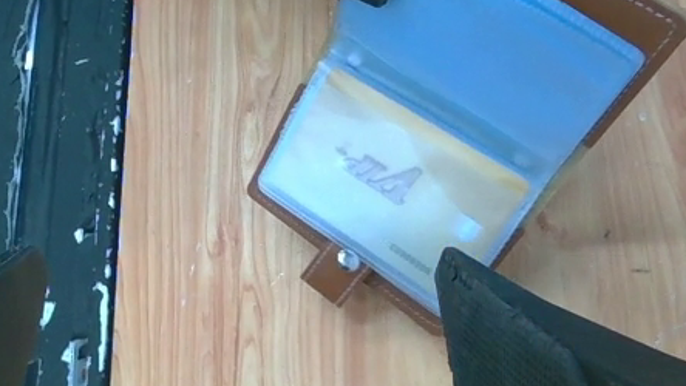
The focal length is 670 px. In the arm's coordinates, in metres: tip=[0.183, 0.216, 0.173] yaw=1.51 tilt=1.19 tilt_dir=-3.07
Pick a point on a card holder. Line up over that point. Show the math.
Card holder: pixel (476, 79)
Going straight down, the gripper lands at: (360, 325)
Offset right in the picture ~ 0.057 m
Offset up in the picture ~ 0.069 m
Picture right, in the arm's axes = (cos(yaw), sin(yaw)) = (cos(1.51), sin(1.51)) = (0.061, 0.998)
Picture up, in the arm's axes = (-sin(yaw), cos(yaw)) = (-0.998, 0.061)
Move = offset right * picture right + offset up * picture up = 0.057 * (0.061, 0.998) + 0.069 * (-0.998, 0.061) = (-0.065, 0.061) m
Goal = tip + move = (0.183, 0.216) + (-0.065, 0.061) = (0.118, 0.277) m
Length of the move = sqrt((-0.065)**2 + 0.061**2) = 0.089 m
Lined up before moving (within 0.02 m)? 0.089 >= 0.02, so no
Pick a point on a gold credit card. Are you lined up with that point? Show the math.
Gold credit card: pixel (373, 173)
Going straight down, the gripper lands at: (360, 325)
Offset right in the picture ~ 0.018 m
Offset up in the picture ~ 0.050 m
Picture right, in the arm's axes = (cos(yaw), sin(yaw)) = (cos(1.51), sin(1.51)) = (0.061, 0.998)
Picture up, in the arm's axes = (-sin(yaw), cos(yaw)) = (-0.998, 0.061)
Move = offset right * picture right + offset up * picture up = 0.018 * (0.061, 0.998) + 0.050 * (-0.998, 0.061) = (-0.049, 0.021) m
Goal = tip + move = (0.183, 0.216) + (-0.049, 0.021) = (0.134, 0.237) m
Length of the move = sqrt((-0.049)**2 + 0.021**2) = 0.053 m
Lined up (within 0.02 m)? 0.053 >= 0.02, so no
